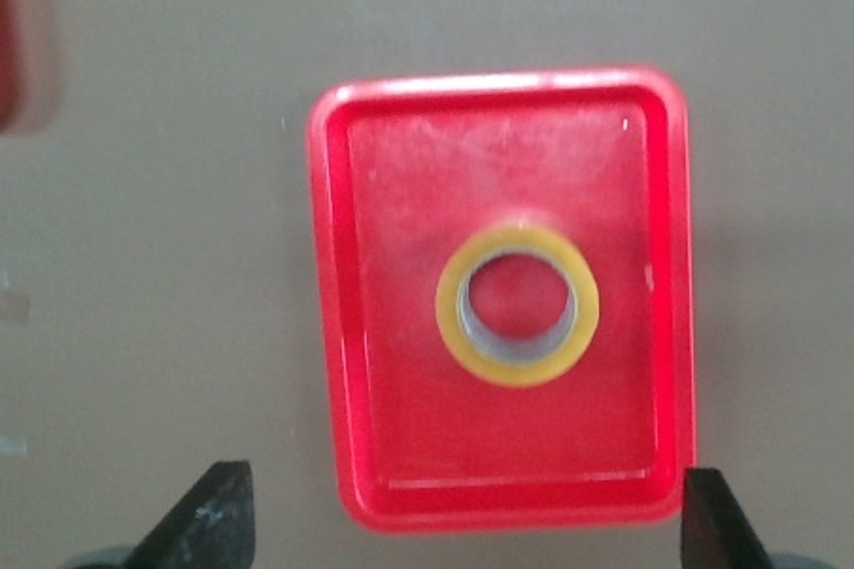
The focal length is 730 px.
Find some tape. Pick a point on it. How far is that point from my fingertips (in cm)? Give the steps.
Where the fingertips would meet: at (474, 484), depth ≈ 16.4 cm
Tape: at (499, 358), depth ≈ 51.1 cm
Ahead = object depth - fingertip depth = 51.1 - 16.4 = 34.7 cm
Right of the fingertips ≈ -0.5 cm
Down from the fingertips ≈ 3.8 cm
Total distance = √(ahead² + right² + down²) = √(34.7² + (-0.5)² + 3.8²) = 34.9 cm
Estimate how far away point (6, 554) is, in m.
0.58
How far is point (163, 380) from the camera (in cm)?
56.2
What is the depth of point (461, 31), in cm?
52.6
